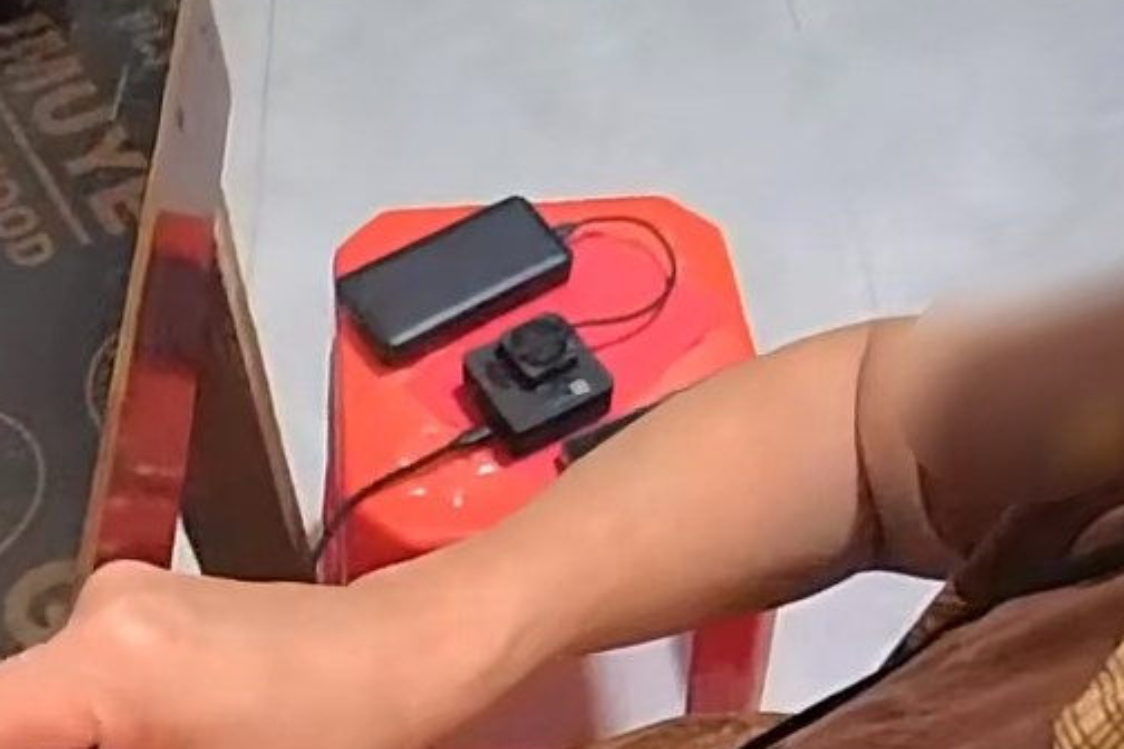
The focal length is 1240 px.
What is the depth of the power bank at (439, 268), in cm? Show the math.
Endpoints: (354, 328), (559, 232)
Actual span ≈ 15.9 cm
Span in pixels = √((559 − 354)² + (328 − 232)²) = 226 px
Depth = focal length × actual span / span in pixels = 1240 × 15.9 / 226 = 87.2 cm
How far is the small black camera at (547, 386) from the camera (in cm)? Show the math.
Endpoints: (479, 421), (597, 355)
Actual span ≈ 8.7 cm
Span in pixels = √((597 − 479)² + (421 − 355)²) = 135 px
Depth = focal length × actual span / span in pixels = 1240 × 8.7 / 135 = 79.9 cm
